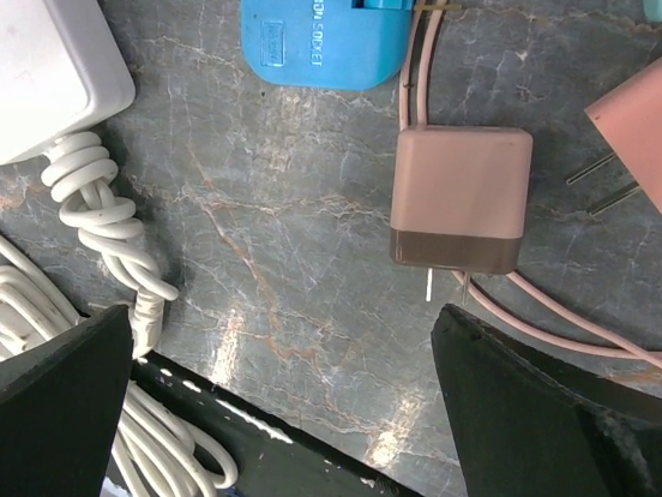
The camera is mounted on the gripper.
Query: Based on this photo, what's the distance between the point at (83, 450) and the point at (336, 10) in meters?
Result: 0.15 meters
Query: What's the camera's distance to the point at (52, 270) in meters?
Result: 0.28 meters
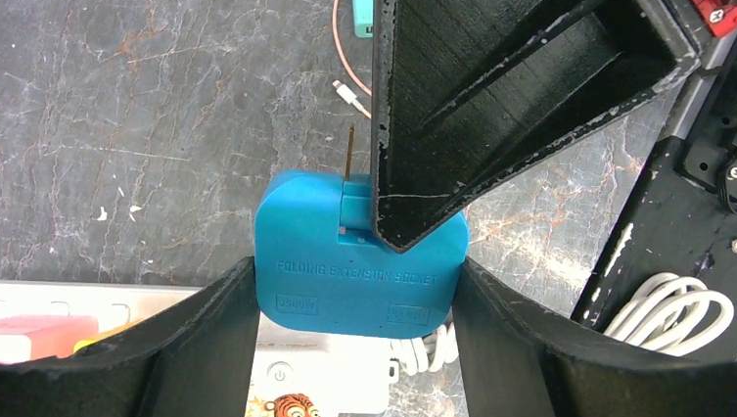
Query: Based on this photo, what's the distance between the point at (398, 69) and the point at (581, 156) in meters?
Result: 0.28 meters
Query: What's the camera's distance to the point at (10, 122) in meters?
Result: 0.32 meters
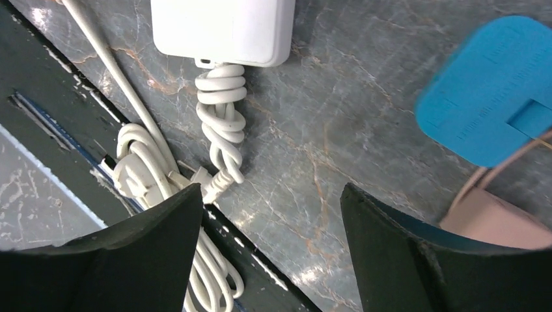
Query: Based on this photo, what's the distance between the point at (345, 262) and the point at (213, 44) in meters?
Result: 0.18 meters
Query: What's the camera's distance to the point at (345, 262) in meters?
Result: 0.22 meters
